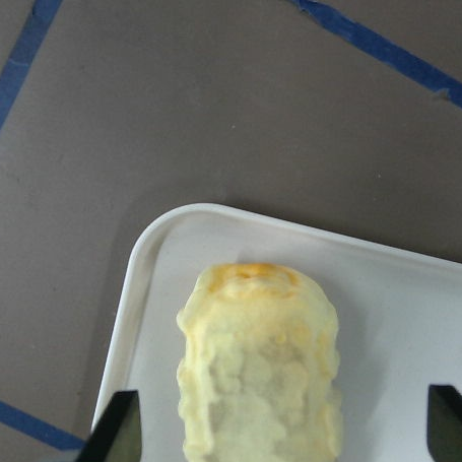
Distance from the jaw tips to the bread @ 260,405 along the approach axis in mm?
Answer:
24 mm
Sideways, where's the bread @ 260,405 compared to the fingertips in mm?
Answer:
left: 6 mm
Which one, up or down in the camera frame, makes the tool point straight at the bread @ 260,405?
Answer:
down
